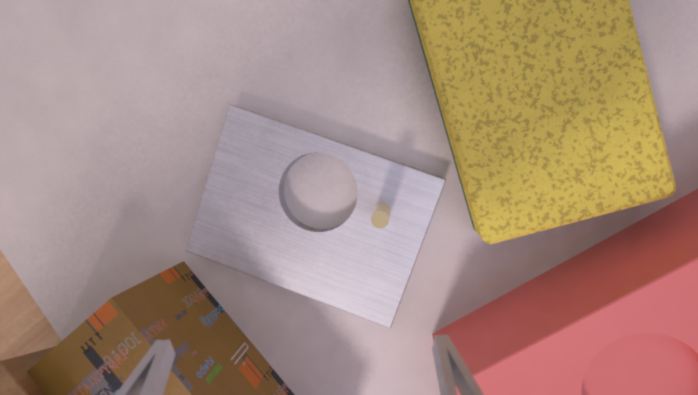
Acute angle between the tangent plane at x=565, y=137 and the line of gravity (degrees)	90
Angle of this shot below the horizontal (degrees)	81
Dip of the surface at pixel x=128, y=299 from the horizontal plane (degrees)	90
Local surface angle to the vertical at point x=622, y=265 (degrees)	0
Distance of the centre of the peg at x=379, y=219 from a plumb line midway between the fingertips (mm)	29
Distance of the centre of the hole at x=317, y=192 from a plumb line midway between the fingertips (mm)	34
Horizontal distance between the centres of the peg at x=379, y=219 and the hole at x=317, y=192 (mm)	31
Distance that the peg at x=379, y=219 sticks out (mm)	27
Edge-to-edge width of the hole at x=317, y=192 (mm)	36
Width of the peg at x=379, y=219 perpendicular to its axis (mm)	7
